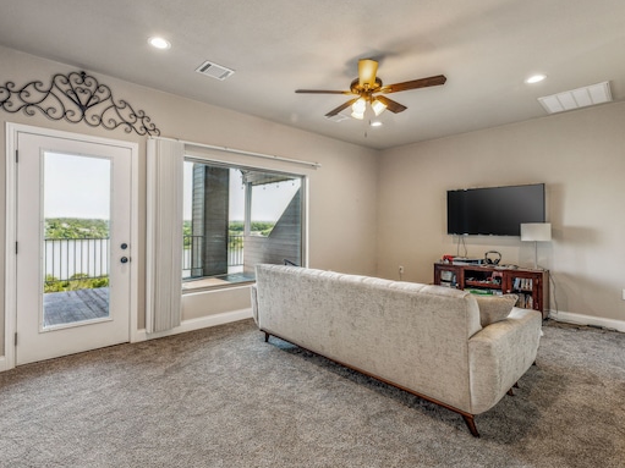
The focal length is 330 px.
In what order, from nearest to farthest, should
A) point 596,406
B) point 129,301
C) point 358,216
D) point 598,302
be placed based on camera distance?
point 596,406 < point 129,301 < point 598,302 < point 358,216

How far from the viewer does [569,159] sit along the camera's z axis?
14.8ft

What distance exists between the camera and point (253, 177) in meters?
5.07

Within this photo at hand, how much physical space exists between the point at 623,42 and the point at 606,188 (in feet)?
6.76

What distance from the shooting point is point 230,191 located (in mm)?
5199

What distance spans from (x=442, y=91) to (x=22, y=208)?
4205mm

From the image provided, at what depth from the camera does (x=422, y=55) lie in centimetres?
288

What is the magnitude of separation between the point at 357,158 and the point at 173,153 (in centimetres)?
341

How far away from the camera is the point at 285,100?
3837 millimetres

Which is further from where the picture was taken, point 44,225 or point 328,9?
point 44,225

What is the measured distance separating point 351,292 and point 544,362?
6.66 feet

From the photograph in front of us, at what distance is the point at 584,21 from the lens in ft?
8.18

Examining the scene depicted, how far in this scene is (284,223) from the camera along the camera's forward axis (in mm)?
5397

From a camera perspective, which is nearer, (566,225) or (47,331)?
(47,331)

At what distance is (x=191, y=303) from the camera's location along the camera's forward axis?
3822 millimetres

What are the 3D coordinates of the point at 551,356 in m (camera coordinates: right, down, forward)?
(2.20, 1.14, 3.36)

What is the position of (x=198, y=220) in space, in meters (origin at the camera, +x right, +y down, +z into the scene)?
(-1.78, -0.21, 5.01)

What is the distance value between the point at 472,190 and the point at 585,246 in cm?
146

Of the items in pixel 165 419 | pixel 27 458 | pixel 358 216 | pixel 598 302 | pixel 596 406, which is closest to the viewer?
pixel 27 458

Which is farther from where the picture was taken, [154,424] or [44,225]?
[44,225]

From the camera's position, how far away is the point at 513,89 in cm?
371

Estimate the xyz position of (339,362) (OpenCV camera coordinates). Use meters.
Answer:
(0.20, 1.02, 2.70)

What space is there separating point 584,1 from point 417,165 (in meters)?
3.61
